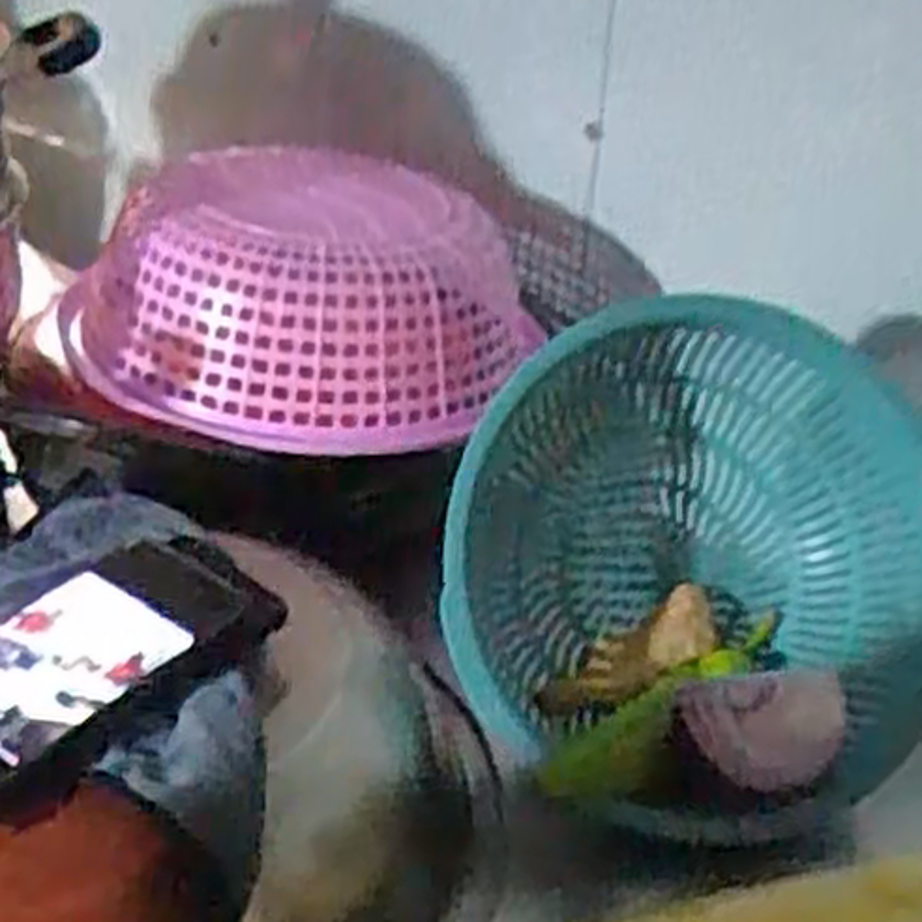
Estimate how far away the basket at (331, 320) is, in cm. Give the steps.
Edges: (88, 265), (544, 342)
True span ≈ 29.1 cm
Apparent span = sqrt((544 - 88)^2 + (342 - 265)^2) = 462 px
Focal length ≈ 1380 px
Depth = focal length * true span / apparent span = 1380 * 29.1 / 462 = 86.9 cm
